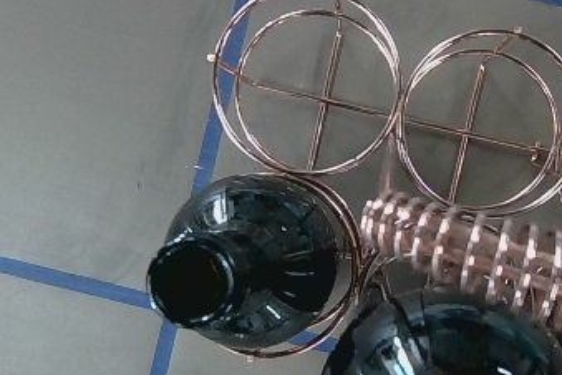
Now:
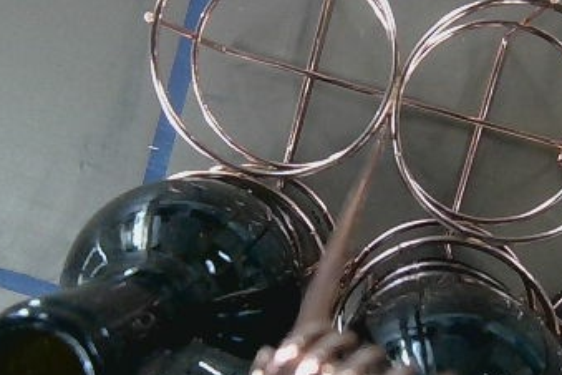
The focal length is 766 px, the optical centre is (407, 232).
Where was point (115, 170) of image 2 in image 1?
[167, 187]
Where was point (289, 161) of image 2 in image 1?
[312, 169]
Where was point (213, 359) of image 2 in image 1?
[275, 305]
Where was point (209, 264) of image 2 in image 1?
[278, 229]
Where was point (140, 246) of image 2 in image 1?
[221, 221]
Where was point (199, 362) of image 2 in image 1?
[266, 306]
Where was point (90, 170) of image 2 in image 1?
[146, 188]
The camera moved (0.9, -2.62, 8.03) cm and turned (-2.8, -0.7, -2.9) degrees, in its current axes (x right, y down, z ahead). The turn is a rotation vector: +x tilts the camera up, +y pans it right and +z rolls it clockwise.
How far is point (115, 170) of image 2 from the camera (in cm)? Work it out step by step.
In image 1: (167, 187)
Lens distortion: small
With the camera's turn undone = (167, 187) rotated by (2.8, 0.7, 2.9) degrees = (180, 138)
Disparity in x = 180 − 115 = 65 px
Pixels from centre = 180 − 407 = -227 px
Depth = (focal length × move right − pixels from centre × move ahead) / disparity = (766 × 0.9 − (-227) × 8.03) / 65 = (689.4 − (-1822.81)) / 65 = 2512.21 / 65 = 38.6 cm
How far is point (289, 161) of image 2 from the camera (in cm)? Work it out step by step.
In image 1: (312, 169)
Lens distortion: small
With the camera's turn undone = (312, 169) rotated by (2.8, 0.7, 2.9) degrees = (325, 127)
Disparity in x = 325 − 289 = 36 px
Pixels from centre = 325 − 407 = -82 px
Depth = (focal length × move right − pixels from centre × move ahead) / disparity = (766 × 0.9 − (-82) × 8.03) / 36 = (689.4 − (-658.46)) / 36 = 1347.86 / 36 = 37.4 cm
